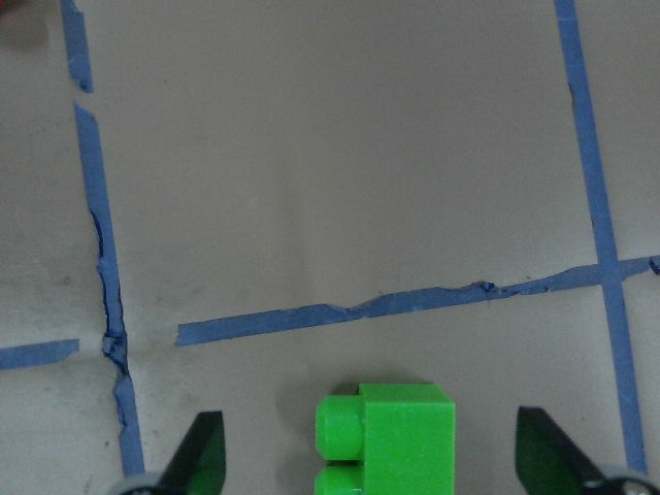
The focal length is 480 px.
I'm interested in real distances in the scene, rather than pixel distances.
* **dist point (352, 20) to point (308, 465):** 21.7 centimetres
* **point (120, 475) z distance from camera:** 22.7 centimetres
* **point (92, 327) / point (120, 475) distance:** 7.2 centimetres
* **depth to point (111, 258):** 22.9 centimetres
